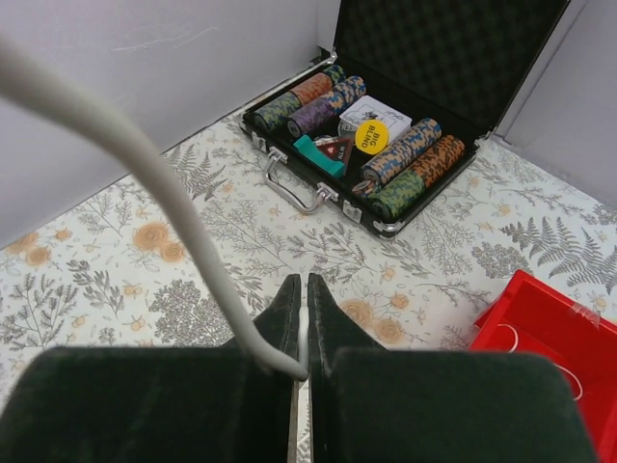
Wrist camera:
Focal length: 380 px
Find the depth of point column 64, row 313. Answer: Roughly 0.433 m
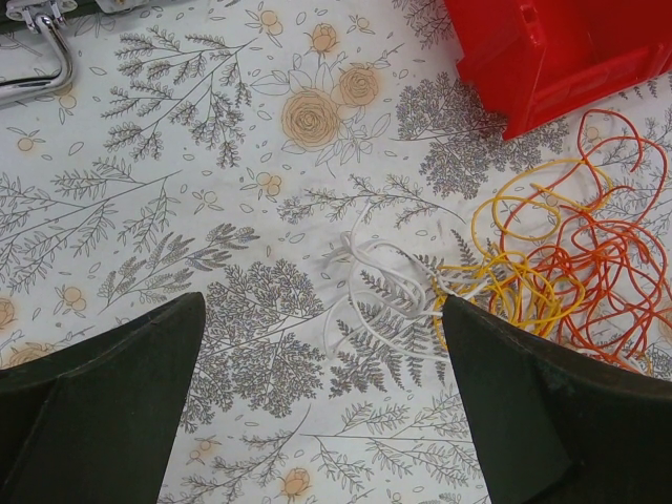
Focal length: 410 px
Find the depth of point column 481, row 322. Answer: Roughly 0.116 m
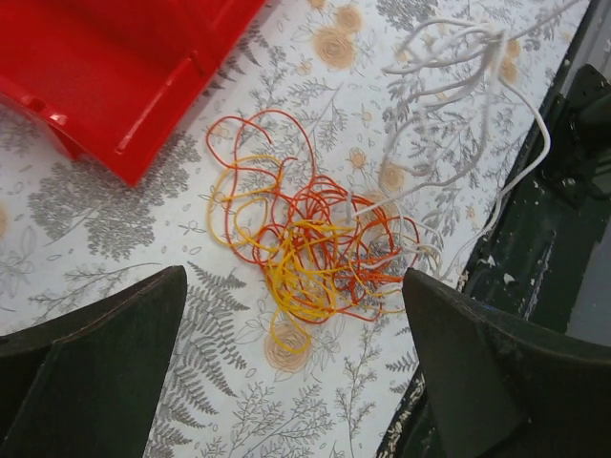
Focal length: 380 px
Find the depth of point column 424, row 210. Answer: Roughly 0.371 m
